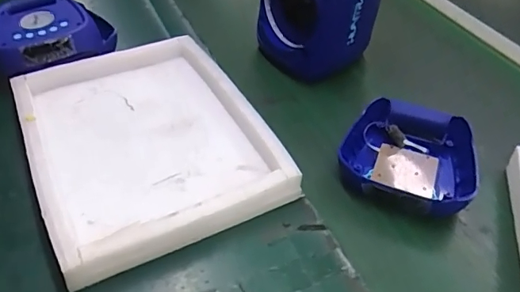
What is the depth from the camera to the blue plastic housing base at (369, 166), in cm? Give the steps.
Opposite edges: (338, 148), (478, 185)
Physical size across the view ≈ 19.6 cm
Size in pixels = √((478 - 338)² + (185 - 148)²) = 145 px
Focal length ≈ 470 px
Depth = focal length · physical size / size in pixels = 470 · 19.6 / 145 = 63.5 cm
